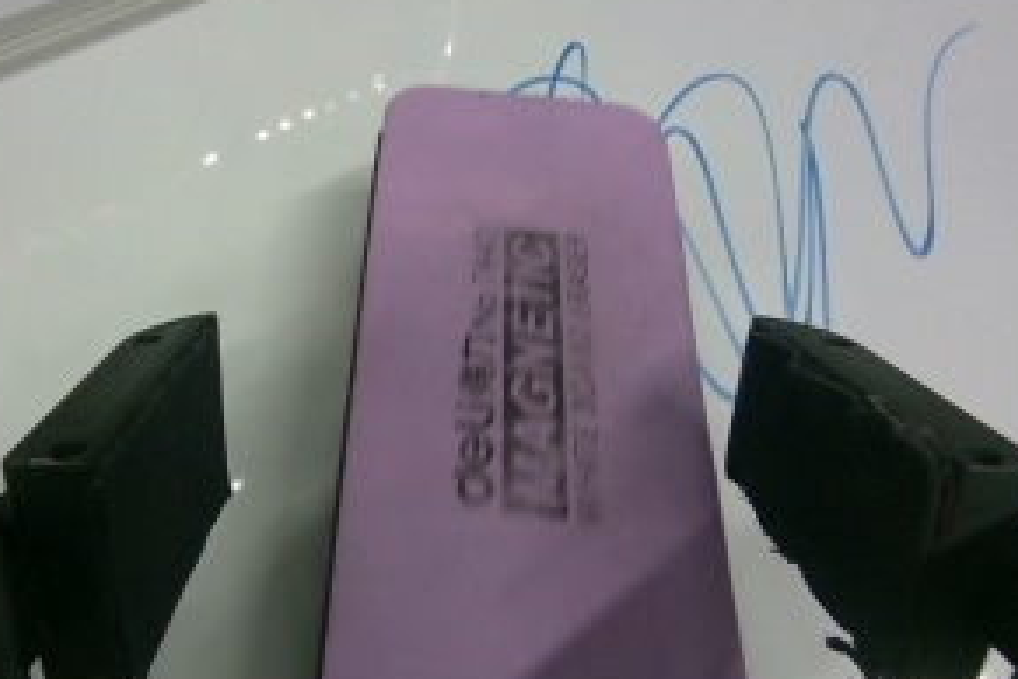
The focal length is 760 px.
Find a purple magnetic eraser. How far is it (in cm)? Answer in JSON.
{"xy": [536, 628], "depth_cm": 7.9}
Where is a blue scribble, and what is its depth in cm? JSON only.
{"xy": [802, 250], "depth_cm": 15.9}
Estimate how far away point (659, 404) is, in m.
0.09
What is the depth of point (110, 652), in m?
0.07
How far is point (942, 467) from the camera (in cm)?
6.7
